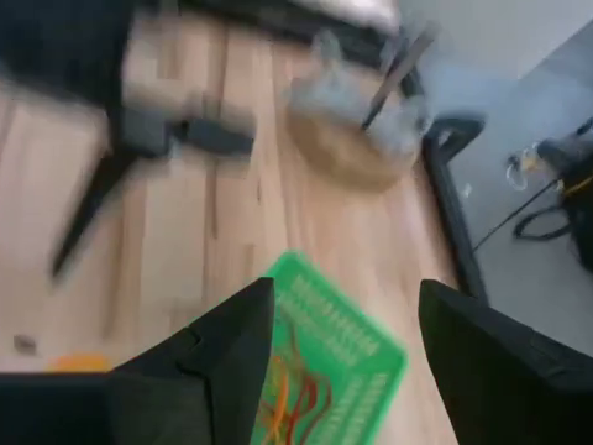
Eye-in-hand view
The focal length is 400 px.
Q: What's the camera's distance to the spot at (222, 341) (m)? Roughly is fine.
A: The camera is separated from the spot at (222, 341) by 0.07 m.
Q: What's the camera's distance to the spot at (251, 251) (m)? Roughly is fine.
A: The camera is separated from the spot at (251, 251) by 0.32 m.
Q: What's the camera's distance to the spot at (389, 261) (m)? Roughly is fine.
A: The camera is separated from the spot at (389, 261) by 0.38 m.
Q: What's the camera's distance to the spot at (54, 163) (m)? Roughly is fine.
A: The camera is separated from the spot at (54, 163) by 0.29 m.
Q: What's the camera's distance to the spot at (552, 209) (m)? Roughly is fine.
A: The camera is separated from the spot at (552, 209) by 2.06 m.
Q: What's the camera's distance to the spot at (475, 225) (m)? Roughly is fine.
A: The camera is separated from the spot at (475, 225) by 1.78 m.
